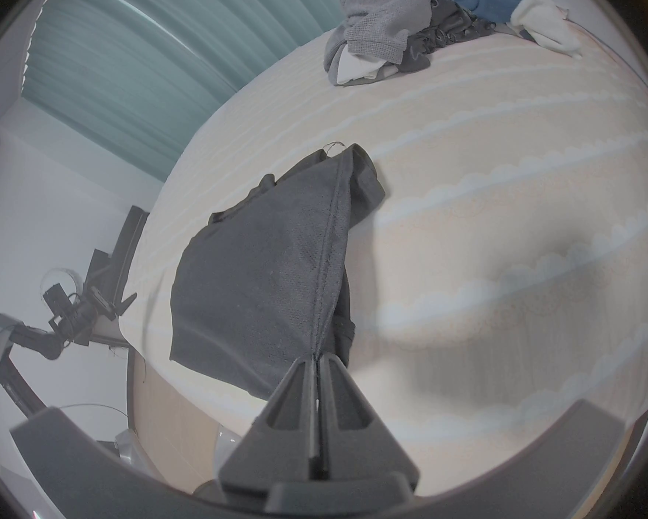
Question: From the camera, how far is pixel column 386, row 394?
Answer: Somewhere near 10.5 centimetres.

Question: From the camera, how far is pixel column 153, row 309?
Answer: Somewhere near 34.8 centimetres.

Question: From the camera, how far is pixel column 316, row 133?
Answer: Somewhere near 23.6 centimetres.

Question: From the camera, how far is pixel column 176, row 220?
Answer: Somewhere near 44.4 centimetres.

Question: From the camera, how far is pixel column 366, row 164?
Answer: Somewhere near 14.1 centimetres.

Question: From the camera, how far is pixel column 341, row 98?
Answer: Somewhere near 24.1 centimetres.

